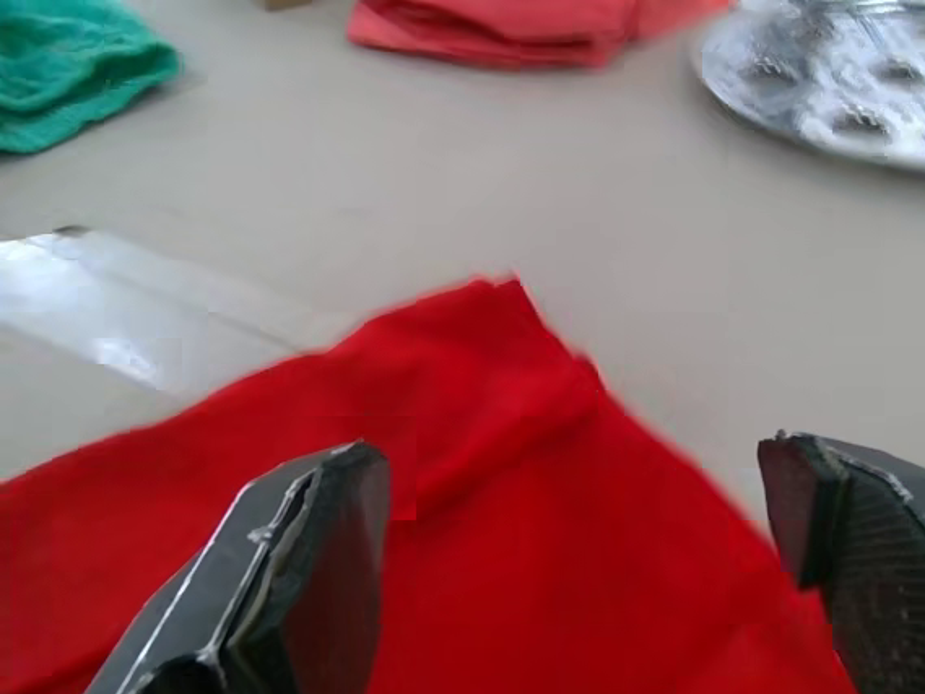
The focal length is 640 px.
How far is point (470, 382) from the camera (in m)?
0.186
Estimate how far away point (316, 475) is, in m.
0.077
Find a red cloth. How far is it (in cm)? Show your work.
Pixel: (499, 33)
Opposite edges: (348, 34), (660, 34)
Size in the image = 660 - 348 = 312 px
Real size: about 18.8 cm
Distance from the camera = focal length * real size / size in the image = 640 * 18.8 / 312 = 38.6 cm
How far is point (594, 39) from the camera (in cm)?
33.6
